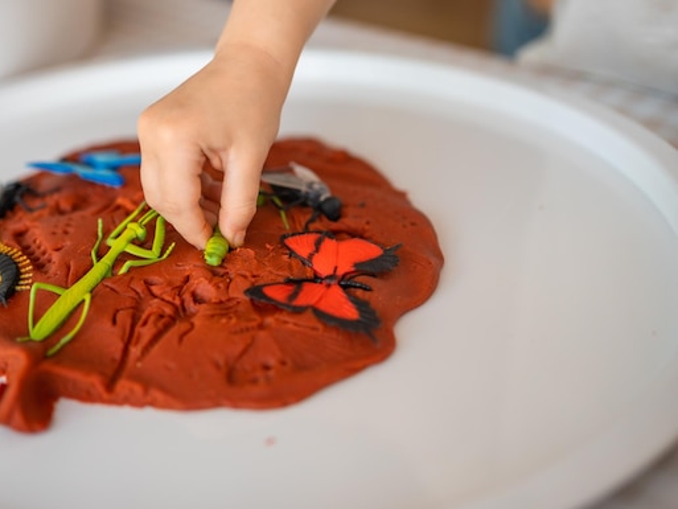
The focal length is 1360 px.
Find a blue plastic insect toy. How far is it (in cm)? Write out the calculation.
Position in the image: (94, 167)
Edge pixels: (29, 165), (140, 161)
Span in pixels = sqrt((140 - 29)^2 + (165 - 161)^2) = 111 px
Real span: about 4.7 cm
Depth = focal length * real span / span in pixels = 1360 * 4.7 / 111 = 57.6 cm
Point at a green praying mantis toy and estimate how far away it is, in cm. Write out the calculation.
Position in the image: (98, 274)
Edge pixels: (23, 340), (160, 216)
Span in pixels = sqrt((160 - 23)^2 + (340 - 216)^2) = 185 px
Real span: about 6.7 cm
Depth = focal length * real span / span in pixels = 1360 * 6.7 / 185 = 49.3 cm
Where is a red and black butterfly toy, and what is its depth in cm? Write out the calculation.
Position in the image: (329, 279)
Edge pixels: (245, 291), (398, 262)
Span in pixels = sqrt((398 - 245)^2 + (291 - 262)^2) = 156 px
Real span: about 5.5 cm
Depth = focal length * real span / span in pixels = 1360 * 5.5 / 156 = 47.9 cm
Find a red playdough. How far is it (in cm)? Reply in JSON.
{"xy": [173, 298], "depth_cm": 48.1}
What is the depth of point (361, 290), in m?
0.482
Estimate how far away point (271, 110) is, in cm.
48.3
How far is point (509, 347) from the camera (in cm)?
47.0
